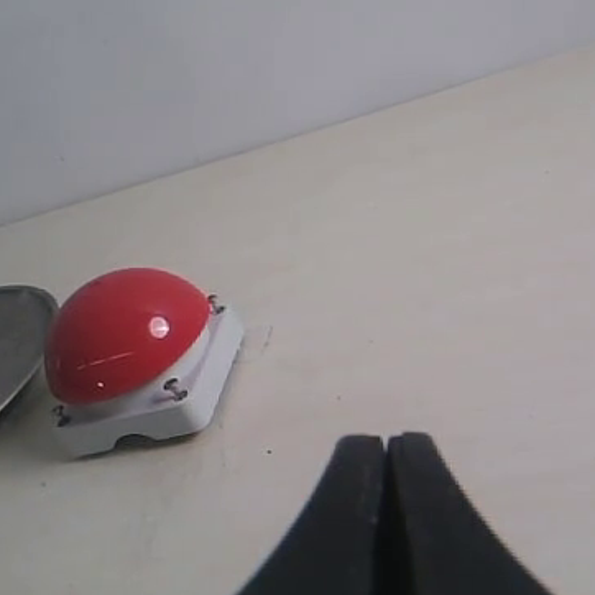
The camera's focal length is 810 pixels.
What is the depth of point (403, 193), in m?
0.57
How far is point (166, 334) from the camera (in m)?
0.42
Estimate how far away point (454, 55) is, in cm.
66.8
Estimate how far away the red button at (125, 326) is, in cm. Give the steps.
Actual size ≈ 8.9 cm
Edges: (46, 375), (194, 286)
Size in pixels = √((194 − 46)² + (375 − 286)²) = 173 px
Depth = focal length × actual size ÷ size in pixels = 810 × 8.9 ÷ 173 = 41.7 cm
